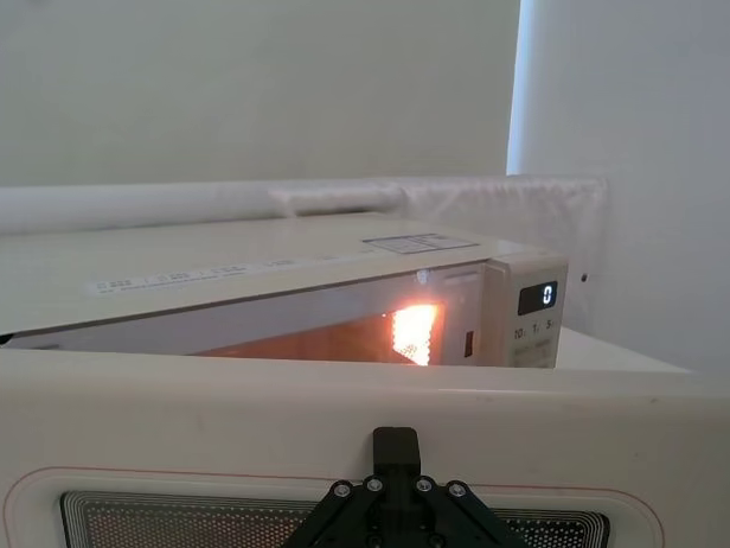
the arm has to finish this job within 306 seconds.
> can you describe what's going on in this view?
a cream-colored microwave is open, with its door swung toward the camera and a bright orange light glowing inside. a black gripper reaches in from the bottom, in front of the door. behind it there's a plain pale wall and some whitish covering.
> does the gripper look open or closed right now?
it looks closed
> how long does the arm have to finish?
it has 306 seconds to finish.
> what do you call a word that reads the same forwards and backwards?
a palindrome
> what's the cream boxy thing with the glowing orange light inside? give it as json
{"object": "microwave"}
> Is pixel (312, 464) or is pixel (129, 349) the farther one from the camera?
Pixel (129, 349) is deeper.
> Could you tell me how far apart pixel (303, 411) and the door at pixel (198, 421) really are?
3.7 centimetres
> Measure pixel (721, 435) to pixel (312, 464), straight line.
I'd say 15.0 centimetres.
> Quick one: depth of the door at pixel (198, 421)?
About 16.5 centimetres from the camera.
